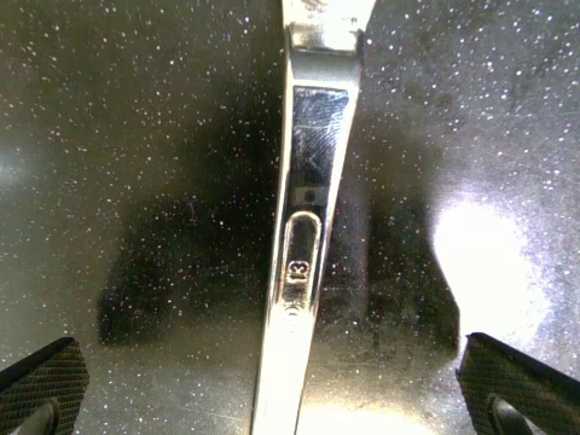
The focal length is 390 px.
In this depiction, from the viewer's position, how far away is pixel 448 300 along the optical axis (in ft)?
0.338

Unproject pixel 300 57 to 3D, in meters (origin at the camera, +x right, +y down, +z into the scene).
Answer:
(0.002, -0.033, 0.081)

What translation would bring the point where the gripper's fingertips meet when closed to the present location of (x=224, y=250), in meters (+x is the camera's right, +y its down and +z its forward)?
(-0.010, -0.028, 0.001)

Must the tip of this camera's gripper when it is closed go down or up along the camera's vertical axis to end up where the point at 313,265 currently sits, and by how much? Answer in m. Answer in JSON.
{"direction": "up", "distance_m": 0.025}

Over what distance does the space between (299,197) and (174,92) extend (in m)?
0.038

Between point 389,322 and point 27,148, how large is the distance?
0.331 feet

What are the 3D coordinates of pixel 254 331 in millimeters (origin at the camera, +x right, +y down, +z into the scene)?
(-10, 30, 103)

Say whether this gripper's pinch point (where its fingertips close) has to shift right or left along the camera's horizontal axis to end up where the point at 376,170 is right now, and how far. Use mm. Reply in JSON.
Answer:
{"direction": "right", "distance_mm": 27}

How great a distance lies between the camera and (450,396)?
4.31 inches

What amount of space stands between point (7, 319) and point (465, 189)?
4.84 inches

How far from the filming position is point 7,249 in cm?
9.5

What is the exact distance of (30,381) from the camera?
0.077 metres

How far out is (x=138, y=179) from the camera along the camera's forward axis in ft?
0.304

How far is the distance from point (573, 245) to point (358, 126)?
0.061 metres

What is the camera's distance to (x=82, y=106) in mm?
88

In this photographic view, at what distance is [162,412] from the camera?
4.25 inches

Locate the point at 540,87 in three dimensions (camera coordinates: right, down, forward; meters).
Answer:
(0.056, -0.029, 0.091)

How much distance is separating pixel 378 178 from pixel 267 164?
2.7cm

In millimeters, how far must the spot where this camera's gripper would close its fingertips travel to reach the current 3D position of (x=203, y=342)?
18

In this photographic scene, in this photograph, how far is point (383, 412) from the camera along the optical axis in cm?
11.0

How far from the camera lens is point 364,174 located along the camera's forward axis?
95 millimetres

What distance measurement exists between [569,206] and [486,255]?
22mm
